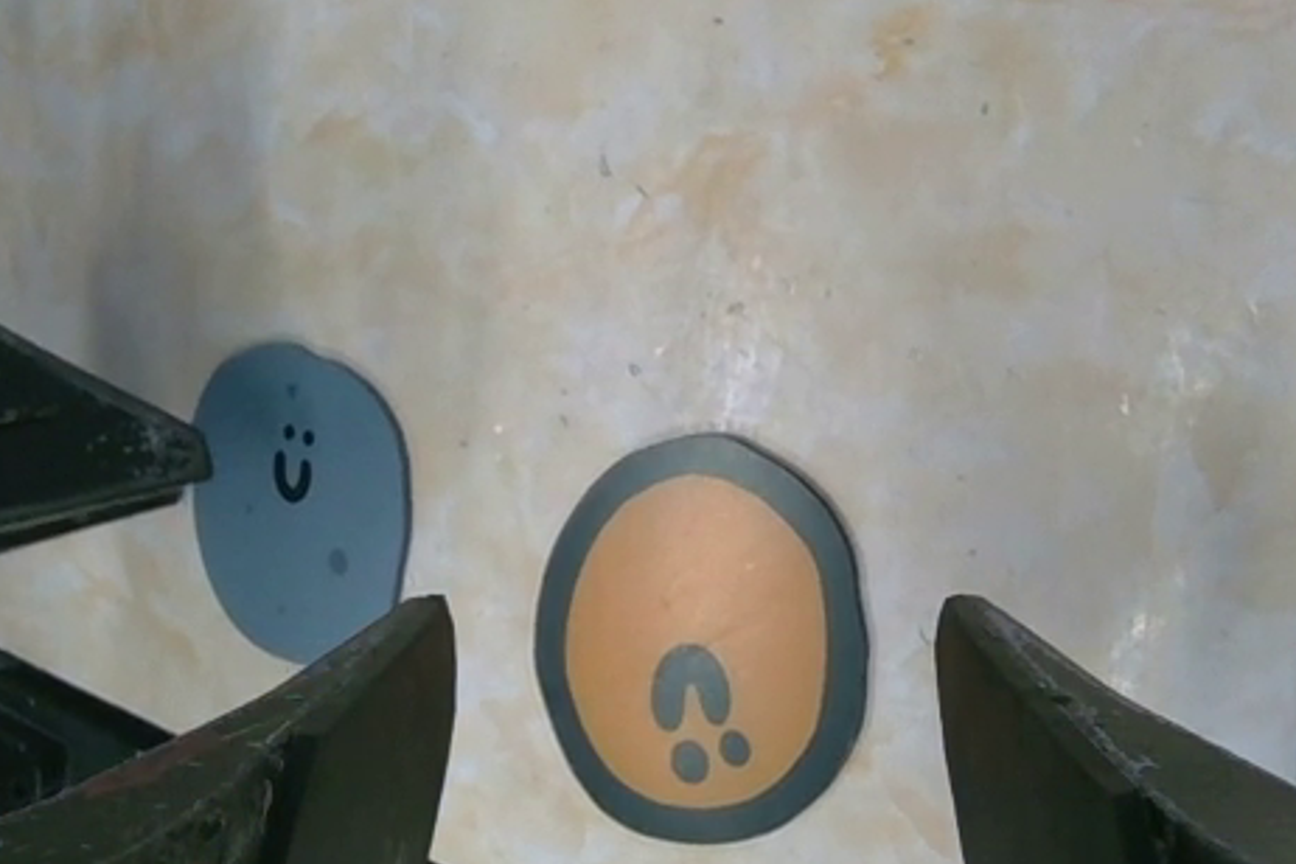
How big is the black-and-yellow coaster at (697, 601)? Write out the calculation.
Physical span ≈ 8.8 cm
Edge pixels: (671, 441), (728, 839)
Span in the image = √((728 − 671)² + (839 − 441)²) = 402 px
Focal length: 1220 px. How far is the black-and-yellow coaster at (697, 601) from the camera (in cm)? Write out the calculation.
Distance = focal length × physical span ÷ span in the image = 1220 × 8.8 ÷ 402 = 26.7 cm
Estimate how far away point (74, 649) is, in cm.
37.9
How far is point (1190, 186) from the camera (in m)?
0.213
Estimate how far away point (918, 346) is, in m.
0.239
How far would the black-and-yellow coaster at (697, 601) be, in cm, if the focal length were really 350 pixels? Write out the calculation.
Distance = focal length × physical span ÷ span in the image = 350 × 8.8 ÷ 402 = 7.7 cm
